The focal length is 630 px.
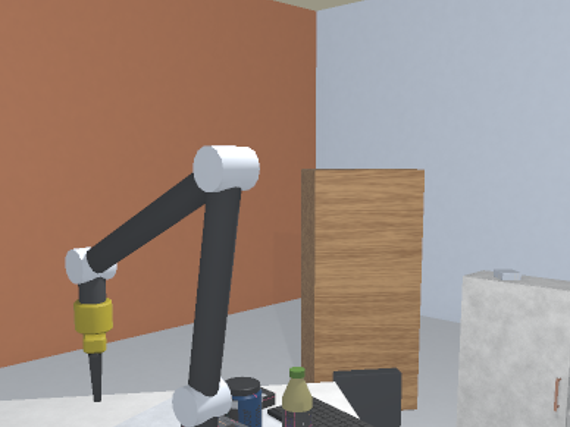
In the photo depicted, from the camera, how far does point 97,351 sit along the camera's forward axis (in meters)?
1.12

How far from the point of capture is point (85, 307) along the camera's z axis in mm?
1125

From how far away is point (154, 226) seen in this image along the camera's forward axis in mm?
982

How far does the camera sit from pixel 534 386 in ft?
7.65

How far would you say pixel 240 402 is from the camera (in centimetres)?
122.8

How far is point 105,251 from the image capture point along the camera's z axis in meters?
1.07

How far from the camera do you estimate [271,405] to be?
142.0cm

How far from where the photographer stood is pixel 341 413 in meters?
1.34
